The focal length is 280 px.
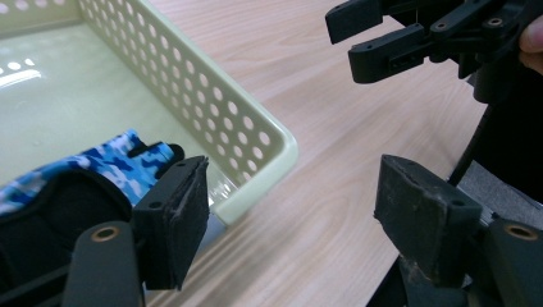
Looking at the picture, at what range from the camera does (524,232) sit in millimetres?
61

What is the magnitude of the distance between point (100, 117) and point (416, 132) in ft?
1.111

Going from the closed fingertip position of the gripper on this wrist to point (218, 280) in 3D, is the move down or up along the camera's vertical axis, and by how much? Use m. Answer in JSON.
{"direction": "down", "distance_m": 0.078}

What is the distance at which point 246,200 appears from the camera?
5.27 inches

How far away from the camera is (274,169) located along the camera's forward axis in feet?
0.484

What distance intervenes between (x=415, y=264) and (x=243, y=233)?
14.8 centimetres

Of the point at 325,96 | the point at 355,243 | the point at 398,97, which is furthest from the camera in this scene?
the point at 398,97

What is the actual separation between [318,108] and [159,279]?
27.1 centimetres

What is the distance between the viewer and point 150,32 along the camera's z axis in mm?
210

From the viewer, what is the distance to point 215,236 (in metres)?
0.120

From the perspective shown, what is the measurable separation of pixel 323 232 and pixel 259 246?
5.6 centimetres

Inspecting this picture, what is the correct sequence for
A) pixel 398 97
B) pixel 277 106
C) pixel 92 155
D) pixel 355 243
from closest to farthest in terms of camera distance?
1. pixel 92 155
2. pixel 355 243
3. pixel 277 106
4. pixel 398 97

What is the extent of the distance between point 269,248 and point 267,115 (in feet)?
0.336

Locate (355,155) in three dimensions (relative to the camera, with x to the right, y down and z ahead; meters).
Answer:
(0.087, 0.002, 0.288)

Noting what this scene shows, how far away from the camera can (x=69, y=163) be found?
16.5 cm

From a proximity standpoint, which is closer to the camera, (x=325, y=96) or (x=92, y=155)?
(x=92, y=155)

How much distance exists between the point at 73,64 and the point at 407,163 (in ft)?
0.949

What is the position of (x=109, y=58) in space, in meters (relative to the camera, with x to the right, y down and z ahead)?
(-0.157, -0.093, 0.267)

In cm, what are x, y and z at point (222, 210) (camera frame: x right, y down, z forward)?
(-2.3, 2.6, 12.7)

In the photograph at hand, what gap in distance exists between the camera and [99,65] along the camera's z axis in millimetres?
259

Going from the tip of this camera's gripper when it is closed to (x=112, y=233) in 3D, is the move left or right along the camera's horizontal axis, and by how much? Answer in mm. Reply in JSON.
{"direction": "left", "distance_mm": 48}

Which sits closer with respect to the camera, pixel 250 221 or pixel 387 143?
pixel 250 221

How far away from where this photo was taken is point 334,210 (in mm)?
243

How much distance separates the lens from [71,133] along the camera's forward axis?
0.701 ft

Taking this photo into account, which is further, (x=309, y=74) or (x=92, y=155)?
(x=309, y=74)

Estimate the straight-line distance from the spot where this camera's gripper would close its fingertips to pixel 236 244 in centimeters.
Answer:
11.3

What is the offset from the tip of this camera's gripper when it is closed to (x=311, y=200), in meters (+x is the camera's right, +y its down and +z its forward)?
(0.025, 0.033, 0.130)
